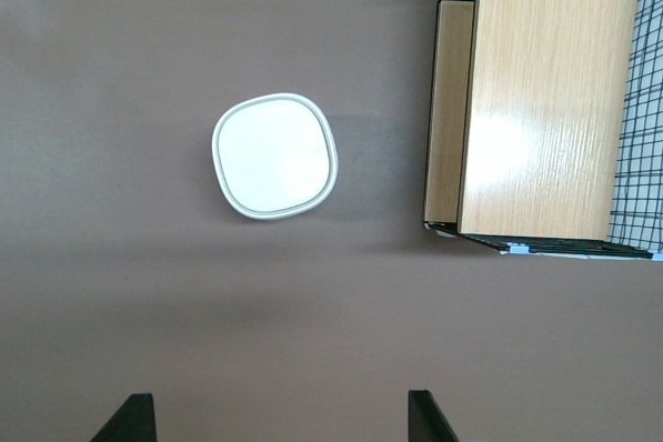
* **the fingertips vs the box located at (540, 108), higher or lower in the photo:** lower
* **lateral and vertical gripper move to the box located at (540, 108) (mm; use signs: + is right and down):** [233, -149]
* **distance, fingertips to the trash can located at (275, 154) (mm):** 339
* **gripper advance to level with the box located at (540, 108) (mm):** 288
